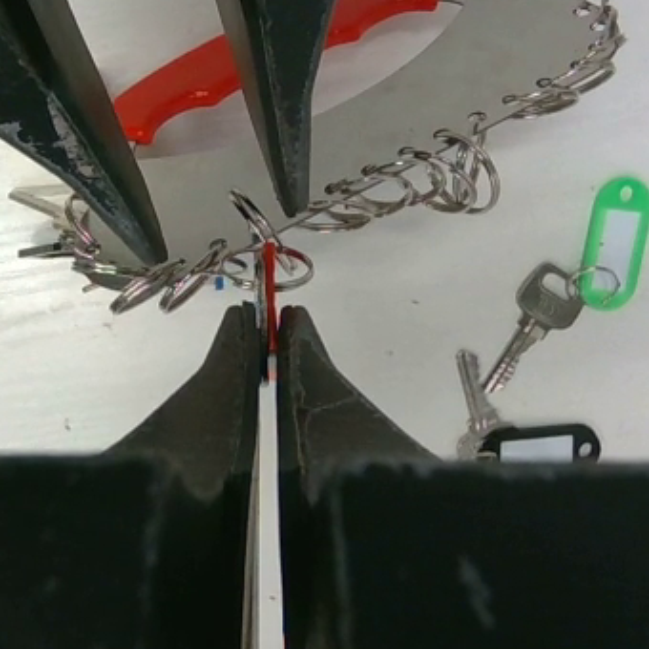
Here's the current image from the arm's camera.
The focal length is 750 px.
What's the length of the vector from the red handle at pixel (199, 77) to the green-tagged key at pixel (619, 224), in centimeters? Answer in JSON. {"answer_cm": 15.7}
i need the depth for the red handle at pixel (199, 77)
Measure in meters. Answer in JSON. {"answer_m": 0.223}
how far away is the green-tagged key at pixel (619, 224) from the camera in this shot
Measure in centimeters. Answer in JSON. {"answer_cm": 26.5}
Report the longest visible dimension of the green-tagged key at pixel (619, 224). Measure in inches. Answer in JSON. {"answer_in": 1.9}
